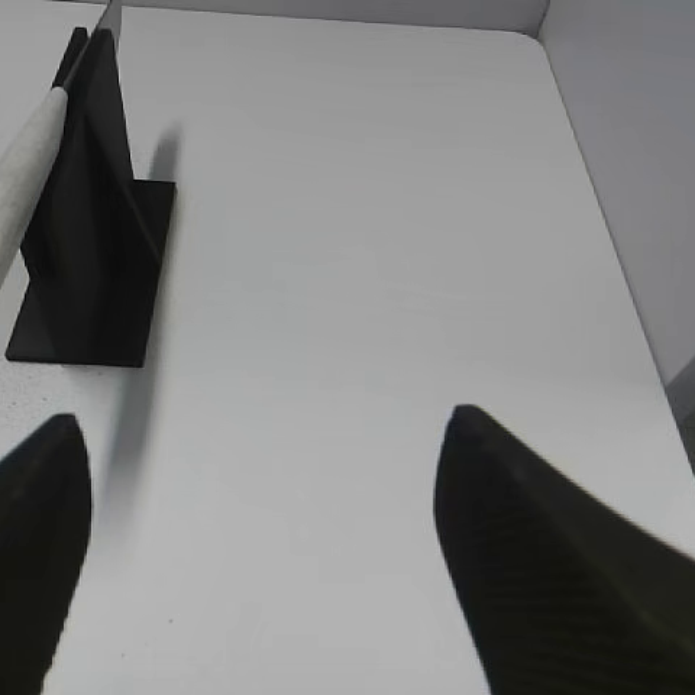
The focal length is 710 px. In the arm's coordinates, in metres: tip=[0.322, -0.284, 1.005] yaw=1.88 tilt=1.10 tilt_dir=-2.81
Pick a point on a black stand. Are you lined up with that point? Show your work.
Black stand: pixel (93, 245)
Going straight down, the gripper lands: below the image
Error right in the image ≈ -0.097 m
Error up in the image ≈ 0.222 m
Image right, in the arm's axes = (cos(yaw), sin(yaw)) = (cos(1.88), sin(1.88)) = (-0.304, 0.953)
Image up, in the arm's axes = (-sin(yaw), cos(yaw)) = (-0.953, -0.304)
Move = error right × image right + error up × image up = -0.097 × (-0.304, 0.953) + 0.222 × (-0.953, -0.304) = (-0.182, -0.160) m
Goal = tip + move = (0.322, -0.284) + (-0.182, -0.160) = (0.140, -0.444) m
Distance to move = √((-0.182)² + (-0.160)²) = 0.242 m
Lined up (within 0.02 m)? 0.242 ≥ 0.02, so no
